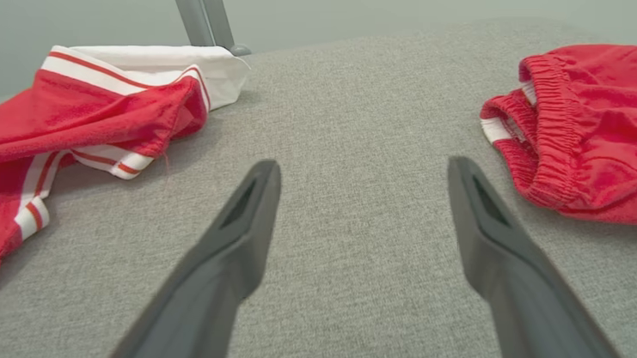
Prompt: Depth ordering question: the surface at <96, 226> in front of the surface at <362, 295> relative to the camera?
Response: Nope

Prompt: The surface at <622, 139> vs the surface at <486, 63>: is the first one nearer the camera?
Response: Yep

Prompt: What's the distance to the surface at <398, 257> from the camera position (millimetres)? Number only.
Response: 204

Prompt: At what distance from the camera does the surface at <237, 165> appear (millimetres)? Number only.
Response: 265

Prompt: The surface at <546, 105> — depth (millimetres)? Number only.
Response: 216

